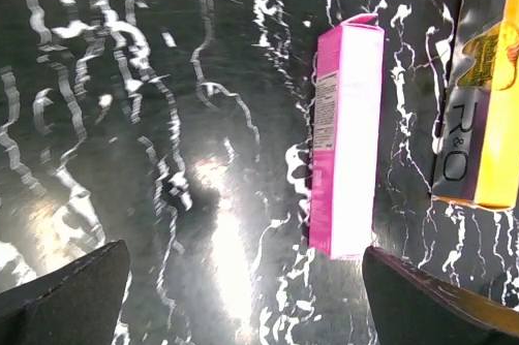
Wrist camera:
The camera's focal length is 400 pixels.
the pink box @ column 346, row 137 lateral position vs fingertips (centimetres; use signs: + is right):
+6.5
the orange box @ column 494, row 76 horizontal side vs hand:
right
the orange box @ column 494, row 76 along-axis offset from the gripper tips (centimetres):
17.6
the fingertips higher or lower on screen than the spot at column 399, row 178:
lower
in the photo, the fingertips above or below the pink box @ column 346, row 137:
below
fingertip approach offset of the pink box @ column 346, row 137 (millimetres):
129
